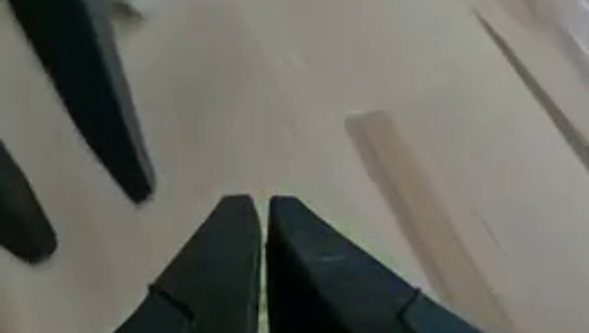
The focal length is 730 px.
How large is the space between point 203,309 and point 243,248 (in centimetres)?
1.7

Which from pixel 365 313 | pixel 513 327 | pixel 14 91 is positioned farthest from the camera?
pixel 14 91

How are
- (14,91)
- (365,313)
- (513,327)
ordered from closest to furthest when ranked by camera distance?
(365,313)
(513,327)
(14,91)

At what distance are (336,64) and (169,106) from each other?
43mm

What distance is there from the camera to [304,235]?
0.09 metres

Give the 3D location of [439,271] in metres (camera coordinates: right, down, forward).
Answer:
(0.030, 0.022, 0.162)

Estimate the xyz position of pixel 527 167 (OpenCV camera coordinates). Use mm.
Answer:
(52, 0, 172)

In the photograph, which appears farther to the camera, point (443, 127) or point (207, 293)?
point (443, 127)

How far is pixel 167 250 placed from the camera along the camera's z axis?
165mm

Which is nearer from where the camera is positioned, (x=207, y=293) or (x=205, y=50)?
(x=207, y=293)

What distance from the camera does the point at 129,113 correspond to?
124mm

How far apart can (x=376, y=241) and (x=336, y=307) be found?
0.09 meters

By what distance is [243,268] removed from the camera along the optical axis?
0.08 meters

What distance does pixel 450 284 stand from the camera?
16.1 centimetres

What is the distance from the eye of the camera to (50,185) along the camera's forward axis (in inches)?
6.79

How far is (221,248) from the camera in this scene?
0.09m

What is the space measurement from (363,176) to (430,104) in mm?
25

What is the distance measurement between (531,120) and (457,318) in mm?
113

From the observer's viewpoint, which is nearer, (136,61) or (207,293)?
(207,293)

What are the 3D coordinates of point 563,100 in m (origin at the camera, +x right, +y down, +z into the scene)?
(0.062, -0.016, 0.178)

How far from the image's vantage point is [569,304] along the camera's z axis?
0.520 ft

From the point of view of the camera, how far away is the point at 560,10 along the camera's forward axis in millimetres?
189
